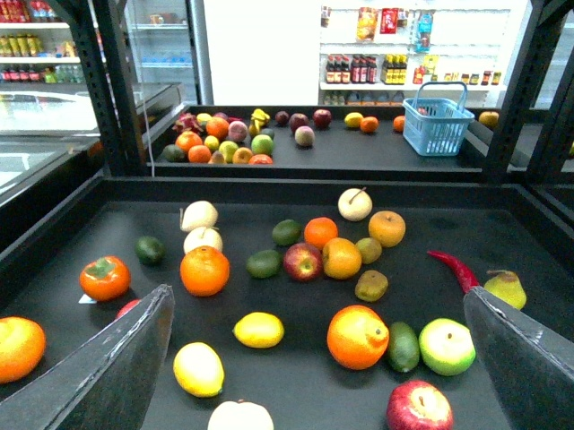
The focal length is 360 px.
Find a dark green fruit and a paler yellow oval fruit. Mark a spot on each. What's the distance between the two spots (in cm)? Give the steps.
Dark green fruit: at (402, 345), depth ≈ 55.4 cm
Paler yellow oval fruit: at (198, 369), depth ≈ 51.4 cm
Offset across the image ≈ 30.8 cm
Depth offset = 55.4 - 51.4 = 4.0 cm
Distance = sqrt(offset across the image^2 + depth offset^2) = sqrt(30.8^2 + 4.0^2) = 31.1 cm
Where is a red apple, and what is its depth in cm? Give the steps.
Position in the image: (419, 408)
Edge pixels: (387, 404), (449, 404)
Size in pixels = 449 - 387 = 62 px
Real size ≈ 7.5 cm
Depth = focal length * real size / size in pixels = 360 * 7.5 / 62 = 43.5 cm
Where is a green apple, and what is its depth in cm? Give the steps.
Position in the image: (447, 345)
Edge pixels: (438, 318), (454, 376)
Size in pixels = sqrt((454 - 438)^2 + (376 - 318)^2) = 60 px
Real size ≈ 8.9 cm
Depth = focal length * real size / size in pixels = 360 * 8.9 / 60 = 53.4 cm
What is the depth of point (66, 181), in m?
0.970
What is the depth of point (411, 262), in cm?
79.1
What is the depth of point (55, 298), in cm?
71.0
